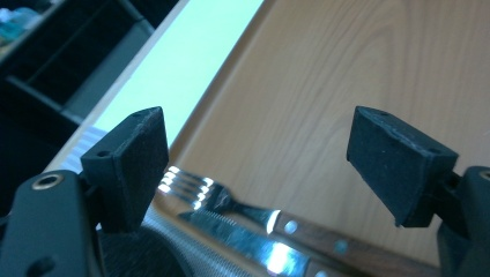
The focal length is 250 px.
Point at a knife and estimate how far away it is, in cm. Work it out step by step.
Location: (284, 262)
Endpoints: (255, 261), (266, 237)
Size in the image = sqrt((266 - 255)^2 + (261 - 237)^2) = 26 px
Physical size ≈ 1.5 cm
Distance from the camera = focal length * physical size / size in the image = 250 * 1.5 / 26 = 14.4 cm
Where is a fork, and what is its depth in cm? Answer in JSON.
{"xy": [206, 194], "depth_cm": 19.1}
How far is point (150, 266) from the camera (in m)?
0.167
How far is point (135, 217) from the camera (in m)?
0.078
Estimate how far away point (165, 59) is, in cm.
37.5
